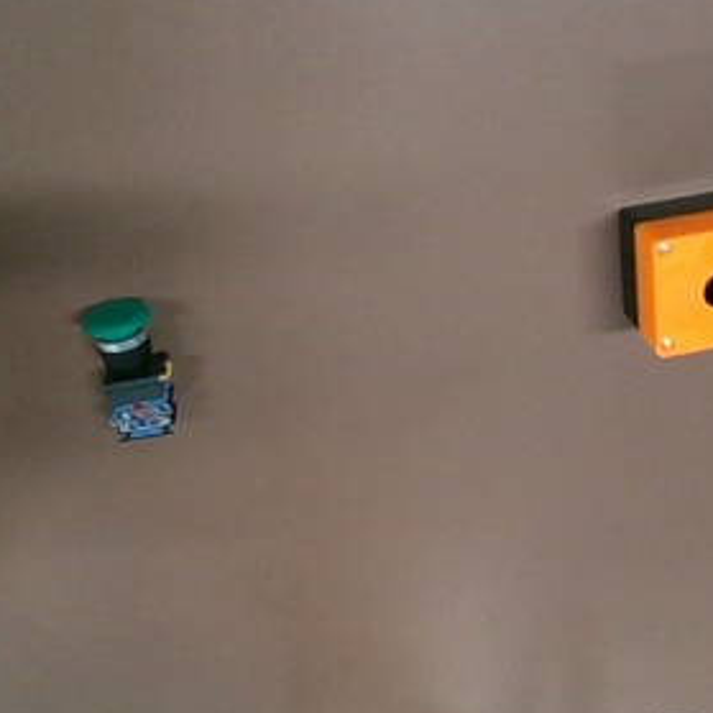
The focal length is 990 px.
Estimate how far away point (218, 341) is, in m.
0.593
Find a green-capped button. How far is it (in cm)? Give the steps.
Position in the image: (116, 323)
Edge pixels: (83, 326), (148, 316)
Apparent size = sqrt((148 - 83)^2 + (326 - 316)^2) = 66 px
Physical size: about 3.7 cm
Distance = focal length * physical size / apparent size = 990 * 3.7 / 66 = 55.5 cm
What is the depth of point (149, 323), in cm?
57.8
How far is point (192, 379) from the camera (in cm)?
60.2
